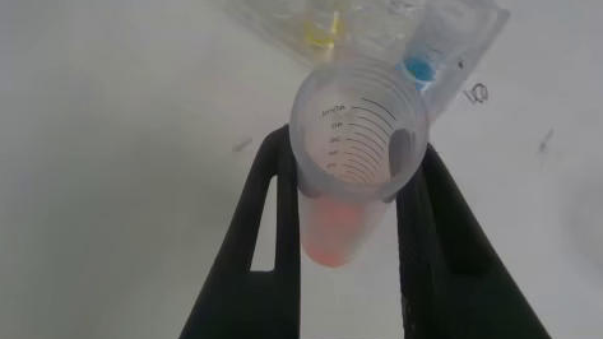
**How far into the scene is the surface at <532, 162>, counting from the camera in cm? Round it.**
31 cm

**Say the depth of the surface at <453, 86>. Answer in cm. Round it.**
31 cm

**Let me know whether the surface at <316, 14> is farther from the camera than 19 cm. (yes/no)**
yes

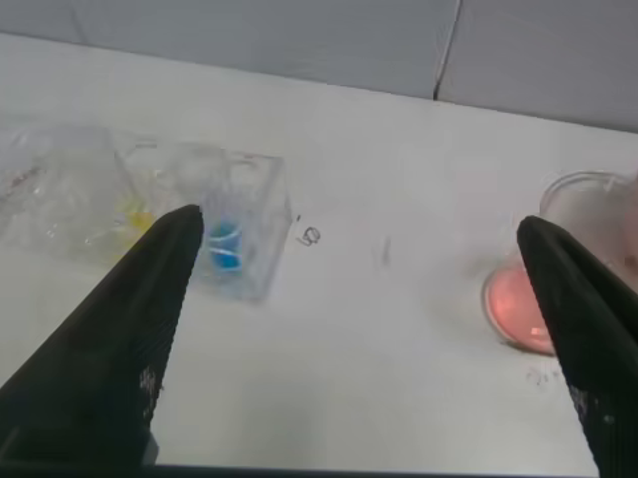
**How far into the scene is the surface at <156, 79>, counting from the camera in cm? Round it.**
47 cm

**Say the depth of the surface at <598, 134>. Answer in cm. Round it.**
42 cm

**Let me know whether the surface at <576, 440> is farther from the camera than 20 cm. (yes/no)**
yes

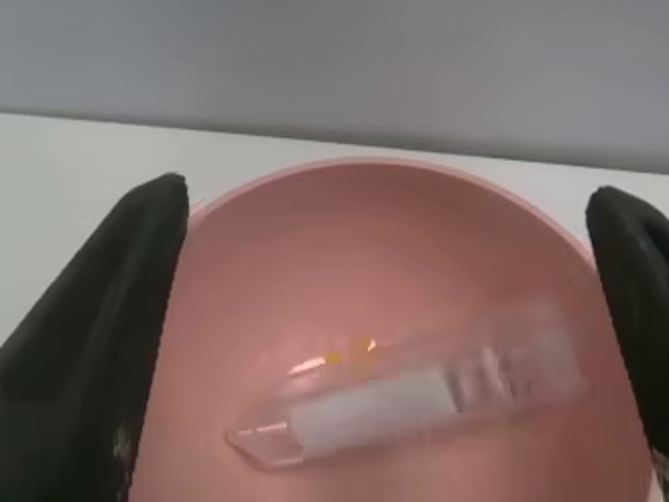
**How far into the scene is the surface at <308, 328>, counting from the camera in cm? Round it.**
24 cm

**Say the depth of the surface at <462, 462>. Answer in cm. Round it.**
22 cm

**Let me know whether the surface at <47, 200> is farther from the camera than 20 cm. (yes/no)**
yes

